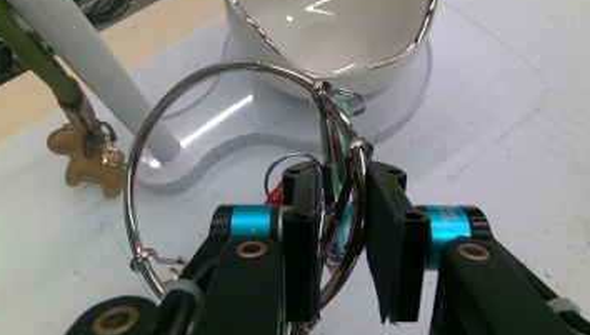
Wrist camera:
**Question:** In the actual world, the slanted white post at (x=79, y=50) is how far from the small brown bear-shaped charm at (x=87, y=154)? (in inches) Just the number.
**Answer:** 4.2

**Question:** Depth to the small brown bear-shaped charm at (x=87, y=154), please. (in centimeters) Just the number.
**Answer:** 25.2

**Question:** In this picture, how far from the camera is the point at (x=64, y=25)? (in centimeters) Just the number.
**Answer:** 15.4

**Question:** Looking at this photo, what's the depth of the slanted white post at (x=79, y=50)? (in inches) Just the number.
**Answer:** 6.5

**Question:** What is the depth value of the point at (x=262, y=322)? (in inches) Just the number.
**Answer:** 2.1

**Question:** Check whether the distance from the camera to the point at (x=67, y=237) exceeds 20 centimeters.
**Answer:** yes

